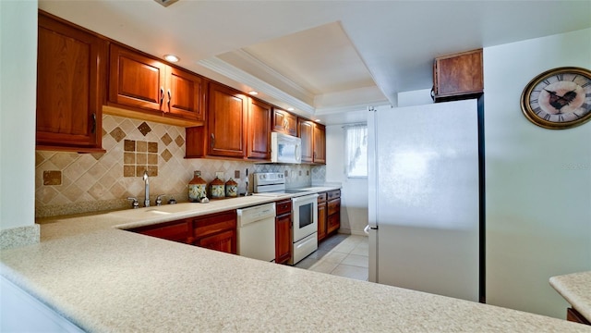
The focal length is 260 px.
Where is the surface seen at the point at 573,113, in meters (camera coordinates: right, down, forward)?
(1.79, -0.34, 1.64)

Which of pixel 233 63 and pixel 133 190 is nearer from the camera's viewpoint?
pixel 133 190

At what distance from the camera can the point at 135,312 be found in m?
0.52

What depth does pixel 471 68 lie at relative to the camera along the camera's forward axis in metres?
1.98

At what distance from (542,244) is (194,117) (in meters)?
2.76

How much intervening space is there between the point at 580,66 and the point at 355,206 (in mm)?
3408

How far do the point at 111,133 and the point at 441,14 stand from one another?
2.41 metres

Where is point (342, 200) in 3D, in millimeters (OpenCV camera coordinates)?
(875, 632, 4789)

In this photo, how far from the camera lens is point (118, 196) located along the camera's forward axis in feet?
6.61

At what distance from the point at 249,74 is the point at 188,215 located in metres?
1.56

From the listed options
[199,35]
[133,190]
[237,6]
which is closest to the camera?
[237,6]

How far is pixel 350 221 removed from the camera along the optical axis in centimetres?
471

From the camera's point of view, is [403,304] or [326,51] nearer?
[403,304]

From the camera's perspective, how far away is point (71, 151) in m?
1.57

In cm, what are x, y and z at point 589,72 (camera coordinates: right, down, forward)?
(184, -59, 160)

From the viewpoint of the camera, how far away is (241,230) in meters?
2.32

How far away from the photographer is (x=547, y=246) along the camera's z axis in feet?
5.47

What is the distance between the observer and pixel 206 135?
7.91 feet

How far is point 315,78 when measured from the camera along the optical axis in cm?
344

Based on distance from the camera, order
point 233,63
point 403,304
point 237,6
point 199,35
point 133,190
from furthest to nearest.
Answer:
point 233,63, point 133,190, point 199,35, point 237,6, point 403,304

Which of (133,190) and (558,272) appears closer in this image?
(558,272)

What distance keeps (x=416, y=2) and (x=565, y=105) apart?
49.0 inches

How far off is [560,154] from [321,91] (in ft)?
9.53
